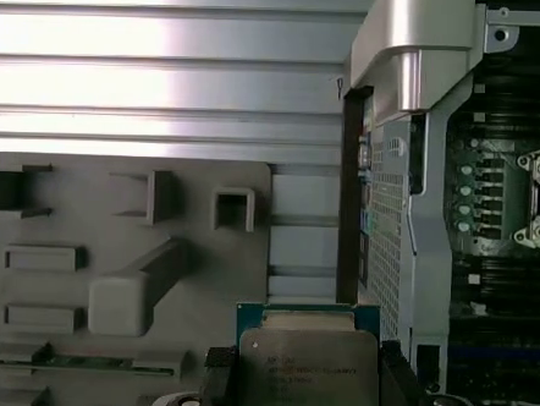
**Looking at this photo, what's the depth of the surface at 381,125? Report lengths in cm. No need to be exact. Leave out the unit.**
29

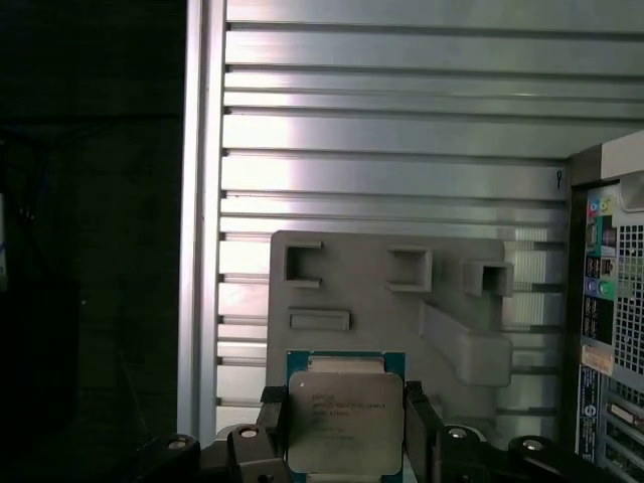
**Looking at this photo, what's the depth of the cpu at pixel 344,428? Report lengths in cm. No need to be exact. Leave out the unit.**
15

